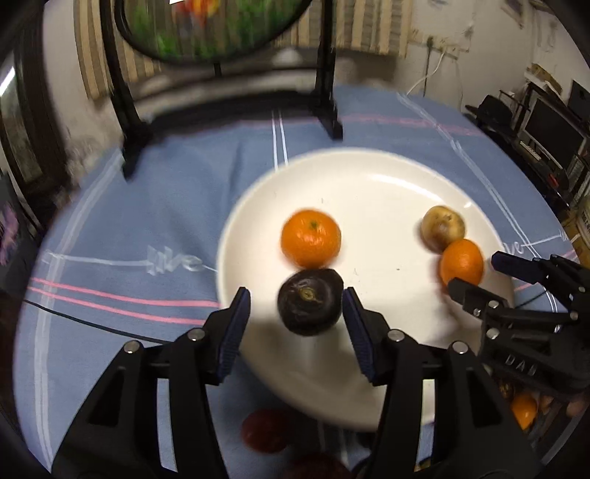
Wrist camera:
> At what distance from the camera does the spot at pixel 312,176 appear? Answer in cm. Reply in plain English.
Relative to the camera, the spot at pixel 312,176 sits at a depth of 22.4 cm.
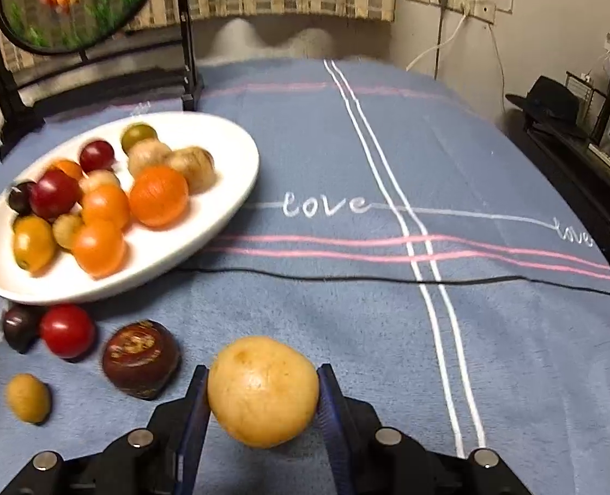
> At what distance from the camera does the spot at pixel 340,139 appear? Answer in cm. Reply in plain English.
Relative to the camera, the spot at pixel 340,139 sits at a depth of 33.4 cm.
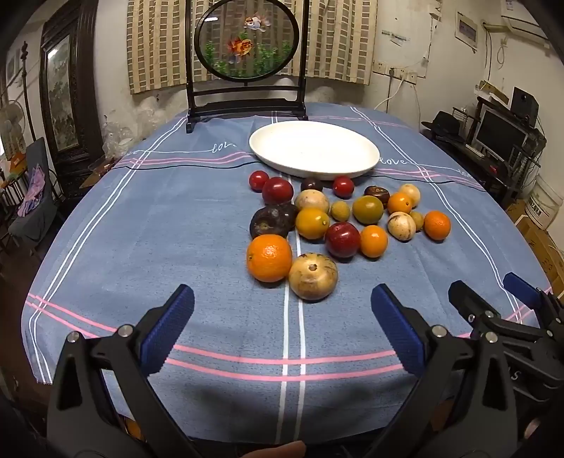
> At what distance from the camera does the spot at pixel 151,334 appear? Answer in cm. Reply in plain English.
Relative to the camera, the spot at pixel 151,334 sits at a depth of 6.4 cm.
